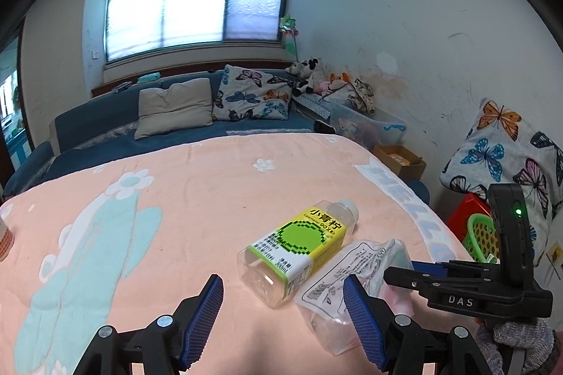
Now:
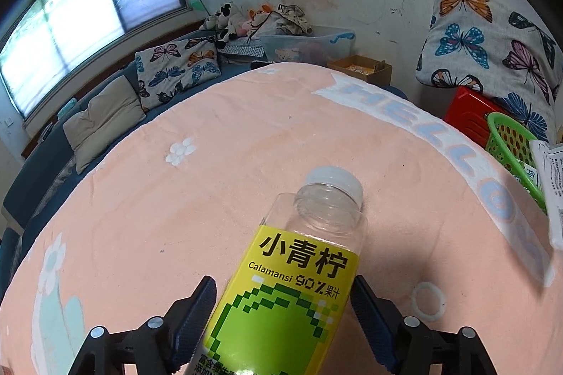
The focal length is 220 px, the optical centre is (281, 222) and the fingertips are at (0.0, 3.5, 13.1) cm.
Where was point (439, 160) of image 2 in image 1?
[410, 224]
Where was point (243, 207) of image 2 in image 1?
[297, 204]
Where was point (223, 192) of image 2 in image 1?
[287, 194]
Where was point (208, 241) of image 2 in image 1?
[274, 212]
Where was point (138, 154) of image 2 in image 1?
[233, 152]
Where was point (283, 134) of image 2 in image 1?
[328, 180]
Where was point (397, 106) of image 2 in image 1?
[400, 190]
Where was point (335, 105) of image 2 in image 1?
[362, 176]
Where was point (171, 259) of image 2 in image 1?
[250, 213]
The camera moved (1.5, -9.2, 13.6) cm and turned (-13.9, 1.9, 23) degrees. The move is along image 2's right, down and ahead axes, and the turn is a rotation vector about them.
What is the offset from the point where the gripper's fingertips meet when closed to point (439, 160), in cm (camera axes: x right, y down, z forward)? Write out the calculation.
Same point in image 1: (410, 224)
Lens distortion: too large to triangulate
Estimated depth ≈ 16.9 cm
Right of the camera ≈ 15.6 cm
Down from the camera ≈ -6.1 cm
From the fingertips = (right, down, depth) - fingertips = (15.6, -6.1, 16.9) - (0.0, 3.5, 13.1) = (15.6, -9.6, 3.8) cm
Between the fingers? no
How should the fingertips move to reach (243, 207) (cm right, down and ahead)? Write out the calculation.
Same point in image 1: (297, 204)
Lens distortion: small
Without the rotation = (297, 204) rotated by (13.9, -1.9, -23) degrees = (271, 146)
Parallax in y = 146 - 207 = -61 px
Pixels from centre = 146 - 222 = -76 px
Depth = (focal length · move down - pixels from centre · move ahead) / parallax = (220 · (-9.2) - (-76) · 13.6) / (-61) = (-2024 - (-1033.6)) / (-61) = -990.4 / (-61) = 16.2 cm
Right of the camera = (x - centre x) · depth / focal length = (243 - 281) · 16.2 / 220 = -2.8 cm
Down from the camera = (y - centre y) · depth / focal length = (207 - 222) · 16.2 / 220 = -1.1 cm
From the fingertips = (right, down, depth) - fingertips = (-2.8, -1.1, 16.2) - (0.0, 3.5, 13.1) = (-2.8, -4.6, 3.1) cm
Between the fingers? no
